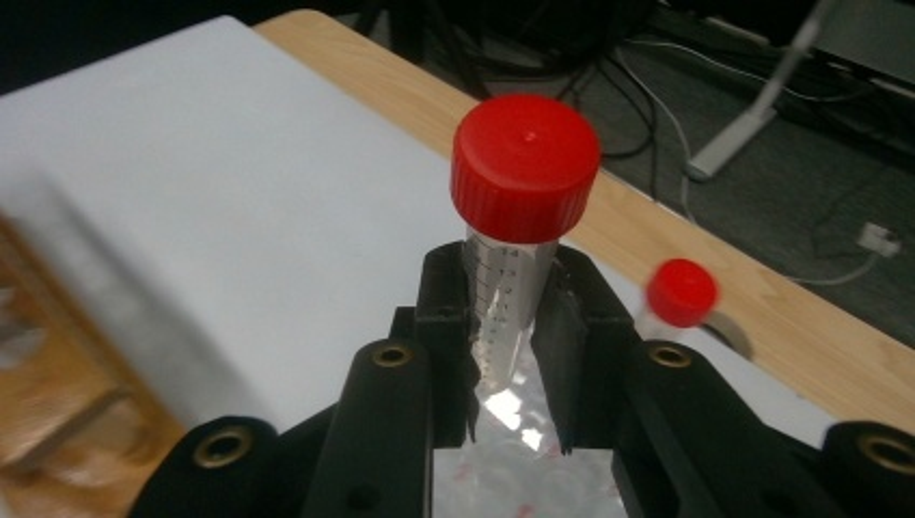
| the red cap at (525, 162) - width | 0.6 inches |
